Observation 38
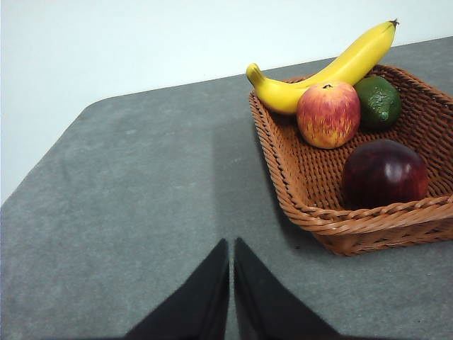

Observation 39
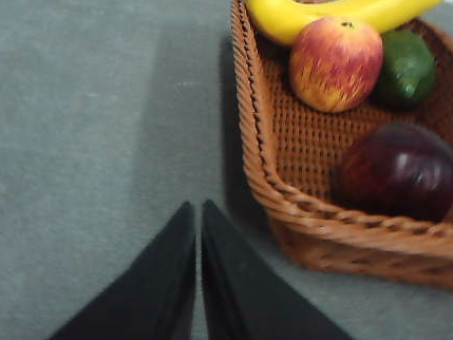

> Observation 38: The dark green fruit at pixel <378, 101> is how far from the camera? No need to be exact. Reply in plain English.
Around 360 millimeters.
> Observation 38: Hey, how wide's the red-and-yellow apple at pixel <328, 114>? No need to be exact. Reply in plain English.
I'd estimate 68 millimeters.
